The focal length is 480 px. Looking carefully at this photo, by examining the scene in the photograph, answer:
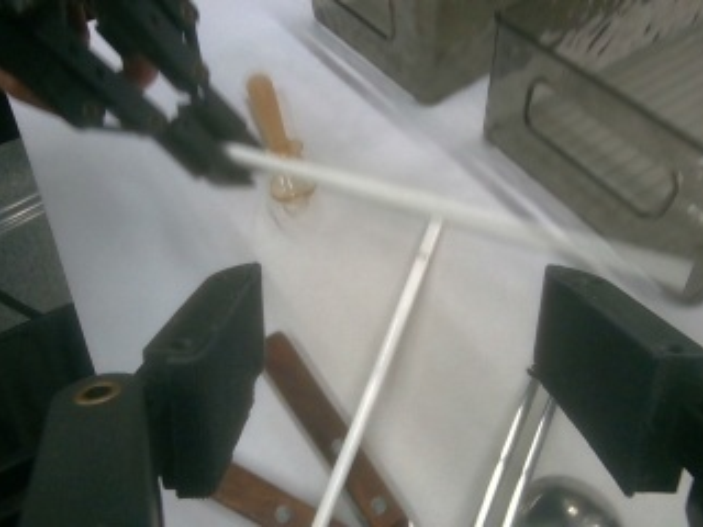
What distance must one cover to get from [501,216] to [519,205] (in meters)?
0.01

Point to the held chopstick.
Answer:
[409, 198]

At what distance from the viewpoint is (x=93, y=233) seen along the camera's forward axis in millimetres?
283

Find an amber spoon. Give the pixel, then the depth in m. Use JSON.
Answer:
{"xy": [271, 121], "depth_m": 0.308}

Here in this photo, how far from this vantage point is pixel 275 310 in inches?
9.47

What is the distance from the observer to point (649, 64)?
0.31 m

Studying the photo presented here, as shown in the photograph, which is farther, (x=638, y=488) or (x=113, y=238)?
(x=113, y=238)

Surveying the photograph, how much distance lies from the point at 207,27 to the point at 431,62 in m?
0.21

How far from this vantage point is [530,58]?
221 mm

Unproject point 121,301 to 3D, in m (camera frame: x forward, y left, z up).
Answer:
(0.254, 0.122, -0.020)

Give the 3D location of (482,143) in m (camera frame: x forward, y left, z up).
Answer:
(0.290, -0.080, 0.073)

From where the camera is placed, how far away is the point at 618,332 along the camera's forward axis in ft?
0.24

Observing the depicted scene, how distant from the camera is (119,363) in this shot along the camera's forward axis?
0.23 metres

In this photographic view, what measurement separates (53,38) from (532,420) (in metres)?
0.23

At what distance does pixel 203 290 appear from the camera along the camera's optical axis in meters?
0.09

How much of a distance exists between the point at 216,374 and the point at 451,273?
183 millimetres

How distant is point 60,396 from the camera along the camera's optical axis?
6.5 centimetres

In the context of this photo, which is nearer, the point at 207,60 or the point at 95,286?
the point at 95,286

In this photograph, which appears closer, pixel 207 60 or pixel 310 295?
pixel 310 295
